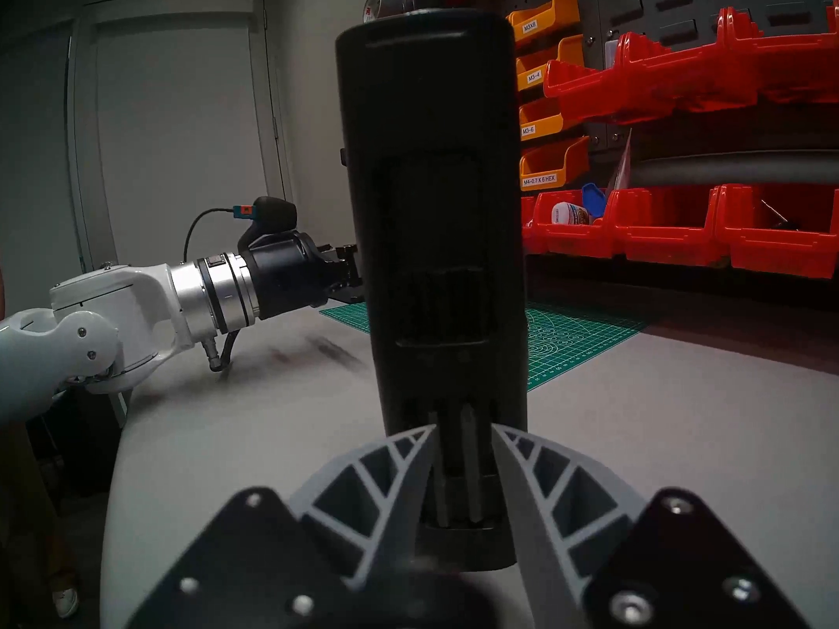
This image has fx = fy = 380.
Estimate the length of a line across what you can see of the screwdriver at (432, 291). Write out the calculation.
Real span ≈ 5.0 cm
Edges: (365, 296), (525, 285)
Span in pixels = √((525 - 365)² + (296 - 285)²) = 160 px
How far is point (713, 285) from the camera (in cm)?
53.4
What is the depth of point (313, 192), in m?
1.861
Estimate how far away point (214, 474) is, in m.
0.219
